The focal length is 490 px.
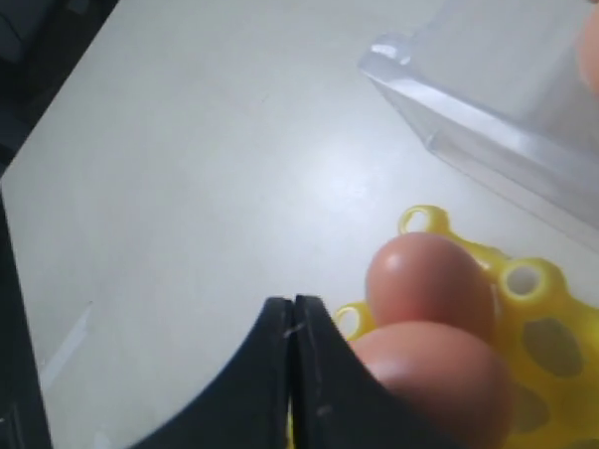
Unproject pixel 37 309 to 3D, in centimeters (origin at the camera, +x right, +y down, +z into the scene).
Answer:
(-24.5, 7.9, 46.5)

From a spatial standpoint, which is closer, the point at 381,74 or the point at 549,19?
the point at 381,74

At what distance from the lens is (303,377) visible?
0.282ft

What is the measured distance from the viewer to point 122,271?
0.395 meters

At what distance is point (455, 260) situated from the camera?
0.523ft

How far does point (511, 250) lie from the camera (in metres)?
0.209

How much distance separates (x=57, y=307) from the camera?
442 millimetres

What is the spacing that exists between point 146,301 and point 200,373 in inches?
3.35

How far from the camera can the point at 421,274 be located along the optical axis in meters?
0.156

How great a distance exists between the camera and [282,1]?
1.250ft

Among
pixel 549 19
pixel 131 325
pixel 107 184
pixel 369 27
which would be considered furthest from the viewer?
pixel 107 184

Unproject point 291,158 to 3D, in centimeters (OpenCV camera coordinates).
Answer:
(-0.5, -4.3, 31.5)

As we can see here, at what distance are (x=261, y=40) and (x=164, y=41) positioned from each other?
0.160 m

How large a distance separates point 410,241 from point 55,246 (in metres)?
0.428

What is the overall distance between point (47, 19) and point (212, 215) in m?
1.329

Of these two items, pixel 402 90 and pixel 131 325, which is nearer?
pixel 402 90

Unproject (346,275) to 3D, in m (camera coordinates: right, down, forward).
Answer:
(0.024, 0.027, 0.258)

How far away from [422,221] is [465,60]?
0.105 meters

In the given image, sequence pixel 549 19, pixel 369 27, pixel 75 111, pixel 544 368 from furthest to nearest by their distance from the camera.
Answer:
pixel 75 111
pixel 369 27
pixel 549 19
pixel 544 368

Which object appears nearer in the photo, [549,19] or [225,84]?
[549,19]

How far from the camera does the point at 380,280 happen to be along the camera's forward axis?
162 millimetres

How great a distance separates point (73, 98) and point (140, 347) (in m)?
0.387

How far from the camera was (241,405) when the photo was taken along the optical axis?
7.3 cm
